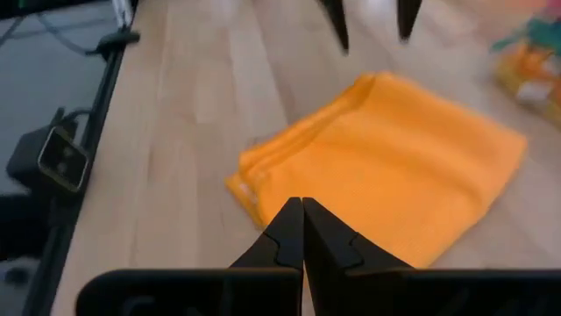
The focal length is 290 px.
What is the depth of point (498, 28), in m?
0.347
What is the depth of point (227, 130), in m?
0.280
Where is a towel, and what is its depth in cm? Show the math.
Pixel: (385, 167)
Edge pixels: (283, 131), (477, 221)
Span in pixels = √((477 - 283)² + (221 - 131)²) = 214 px
Actual span ≈ 16.1 cm
Distance from the camera = focal length × actual span / span in pixels = 290 × 16.1 / 214 = 21.8 cm
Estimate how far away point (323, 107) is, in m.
0.289
